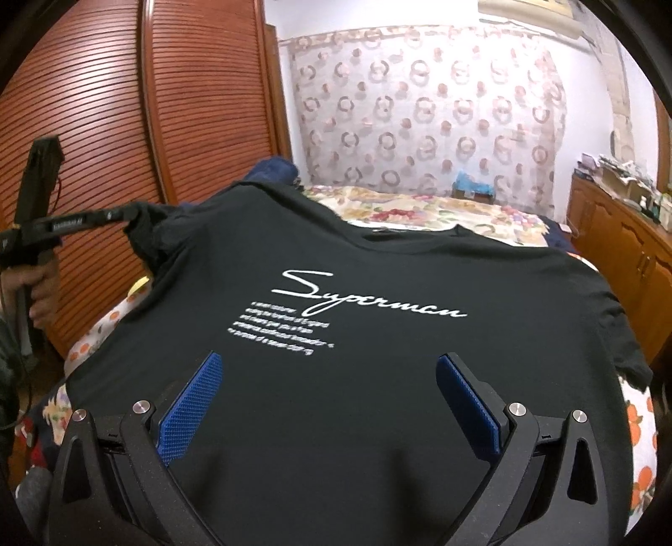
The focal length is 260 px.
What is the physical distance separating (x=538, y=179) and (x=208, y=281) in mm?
2222

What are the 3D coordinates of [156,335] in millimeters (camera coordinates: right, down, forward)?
(-189, 62, 233)

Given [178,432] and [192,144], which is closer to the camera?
[178,432]

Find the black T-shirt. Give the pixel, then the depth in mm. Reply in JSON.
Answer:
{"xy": [378, 378], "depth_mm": 178}

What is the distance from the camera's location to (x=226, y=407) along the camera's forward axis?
166 mm

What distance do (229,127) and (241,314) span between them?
1068mm

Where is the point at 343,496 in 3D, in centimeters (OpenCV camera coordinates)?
(0.8, 12.3, 10.8)

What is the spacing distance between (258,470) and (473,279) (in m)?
0.27

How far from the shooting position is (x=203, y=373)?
0.09 meters

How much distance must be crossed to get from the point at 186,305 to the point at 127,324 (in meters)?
0.09

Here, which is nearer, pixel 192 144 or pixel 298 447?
pixel 298 447

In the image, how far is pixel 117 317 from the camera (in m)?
0.28

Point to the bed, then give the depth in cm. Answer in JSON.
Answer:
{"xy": [441, 210], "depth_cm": 117.5}

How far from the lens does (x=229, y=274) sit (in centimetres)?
30.2

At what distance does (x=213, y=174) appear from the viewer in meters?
0.95

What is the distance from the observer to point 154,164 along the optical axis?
28.27 inches

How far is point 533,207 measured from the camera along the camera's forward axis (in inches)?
60.14

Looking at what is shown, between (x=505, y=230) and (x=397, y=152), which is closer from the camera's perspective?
(x=505, y=230)

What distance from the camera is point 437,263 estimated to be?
28.8 centimetres
